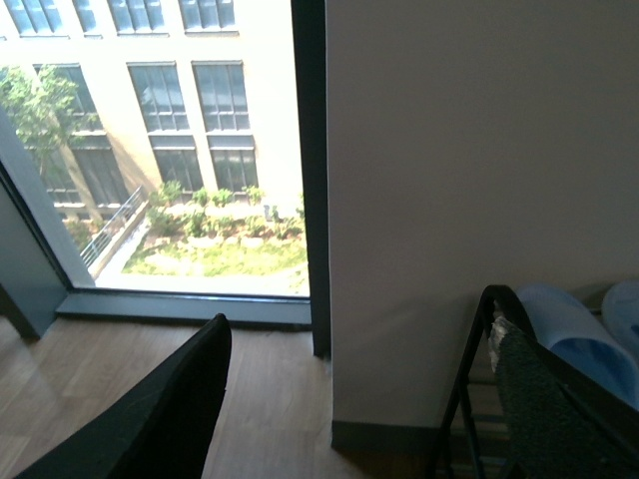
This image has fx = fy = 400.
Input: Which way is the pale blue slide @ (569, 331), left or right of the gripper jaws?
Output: right
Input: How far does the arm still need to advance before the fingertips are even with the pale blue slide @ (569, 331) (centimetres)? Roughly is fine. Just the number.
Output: 23
